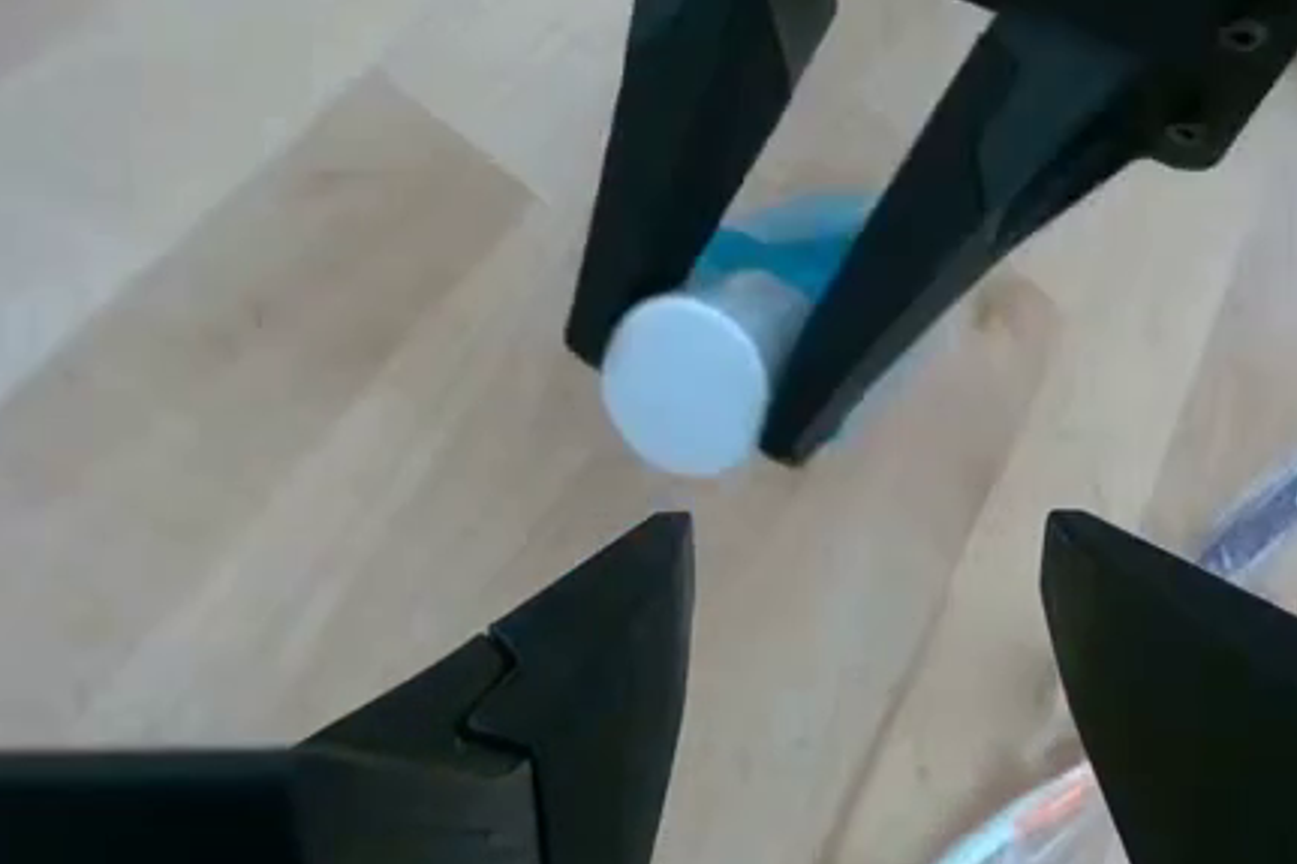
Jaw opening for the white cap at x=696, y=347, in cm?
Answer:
Just about 2.0 cm.
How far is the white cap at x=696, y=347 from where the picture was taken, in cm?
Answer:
The depth is 11.3 cm.
